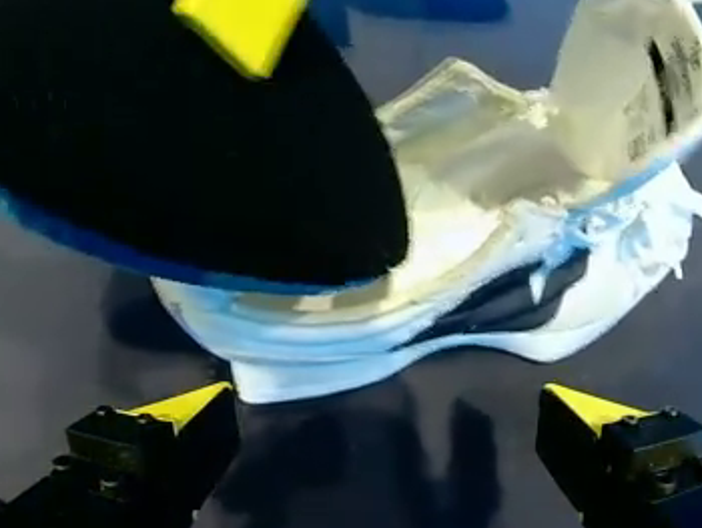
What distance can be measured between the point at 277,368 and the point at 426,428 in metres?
0.079

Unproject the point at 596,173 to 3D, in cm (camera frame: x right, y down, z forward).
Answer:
(10.5, -3.7, 15.7)

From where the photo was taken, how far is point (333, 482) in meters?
0.185

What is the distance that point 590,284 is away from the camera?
6.80 inches

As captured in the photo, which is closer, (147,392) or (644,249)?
(644,249)

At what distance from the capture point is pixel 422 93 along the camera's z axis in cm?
14.0

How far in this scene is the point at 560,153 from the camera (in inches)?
6.51

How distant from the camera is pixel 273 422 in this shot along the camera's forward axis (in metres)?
0.197

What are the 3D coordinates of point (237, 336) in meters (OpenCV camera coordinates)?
(-0.038, 0.025, 0.139)

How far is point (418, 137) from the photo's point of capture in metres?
0.162

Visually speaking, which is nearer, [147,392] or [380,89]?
[147,392]

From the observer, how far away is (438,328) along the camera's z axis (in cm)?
15.5

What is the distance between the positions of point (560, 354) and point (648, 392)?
2.73 inches

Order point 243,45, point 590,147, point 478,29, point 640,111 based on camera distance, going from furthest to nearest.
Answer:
point 478,29 → point 590,147 → point 640,111 → point 243,45

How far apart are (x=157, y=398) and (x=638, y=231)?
0.252m

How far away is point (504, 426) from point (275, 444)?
114 mm

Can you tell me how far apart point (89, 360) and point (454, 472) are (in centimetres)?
20.5

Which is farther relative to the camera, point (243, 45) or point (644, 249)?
point (644, 249)

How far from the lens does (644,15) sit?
3.39 inches

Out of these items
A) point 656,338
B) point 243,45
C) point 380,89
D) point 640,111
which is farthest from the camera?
point 380,89

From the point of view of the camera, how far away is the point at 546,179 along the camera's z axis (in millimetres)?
186

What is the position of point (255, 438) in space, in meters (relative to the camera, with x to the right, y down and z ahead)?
(-0.048, 0.086, 0.194)

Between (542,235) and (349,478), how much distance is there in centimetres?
14.2
